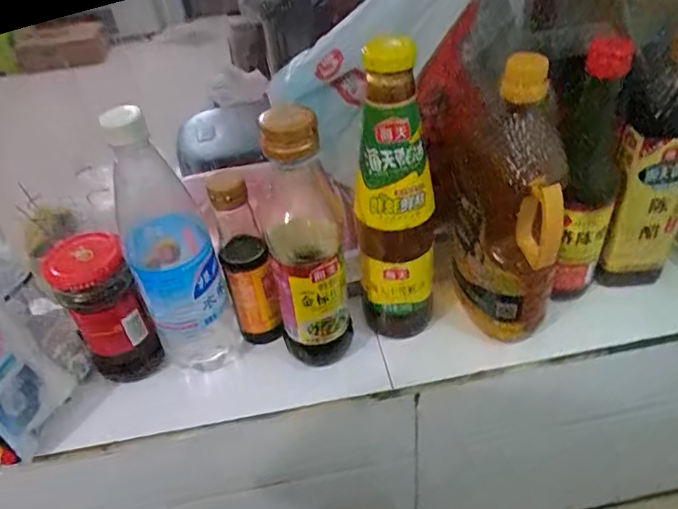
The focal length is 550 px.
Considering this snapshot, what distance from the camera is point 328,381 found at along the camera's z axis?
499mm

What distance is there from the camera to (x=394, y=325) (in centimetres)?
55.4

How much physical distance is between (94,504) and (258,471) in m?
0.158

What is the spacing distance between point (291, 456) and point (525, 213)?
12.38 inches

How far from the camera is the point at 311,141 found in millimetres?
380

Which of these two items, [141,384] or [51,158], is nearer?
[51,158]

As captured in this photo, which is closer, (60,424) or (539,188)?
(539,188)

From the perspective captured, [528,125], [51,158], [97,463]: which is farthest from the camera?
[97,463]

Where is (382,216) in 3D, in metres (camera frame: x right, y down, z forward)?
(0.035, -0.030, 0.434)

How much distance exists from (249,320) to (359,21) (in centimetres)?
28.6

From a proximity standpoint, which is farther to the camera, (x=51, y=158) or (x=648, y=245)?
(x=648, y=245)

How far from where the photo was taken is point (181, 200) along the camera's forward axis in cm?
48.7

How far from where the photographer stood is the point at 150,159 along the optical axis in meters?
0.404

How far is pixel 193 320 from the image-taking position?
47.9 centimetres

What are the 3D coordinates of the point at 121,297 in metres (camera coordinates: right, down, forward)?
(-0.178, 0.035, 0.451)

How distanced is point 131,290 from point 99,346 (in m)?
0.081

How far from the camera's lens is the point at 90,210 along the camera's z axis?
509mm

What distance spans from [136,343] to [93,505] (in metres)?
0.174

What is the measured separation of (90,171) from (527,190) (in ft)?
1.125

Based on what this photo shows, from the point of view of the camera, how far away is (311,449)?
0.531m

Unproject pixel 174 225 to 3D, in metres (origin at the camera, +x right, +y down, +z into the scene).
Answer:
(-0.151, -0.027, 0.506)

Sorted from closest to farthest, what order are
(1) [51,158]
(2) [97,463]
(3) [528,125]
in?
1. (3) [528,125]
2. (1) [51,158]
3. (2) [97,463]

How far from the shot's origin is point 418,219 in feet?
1.435
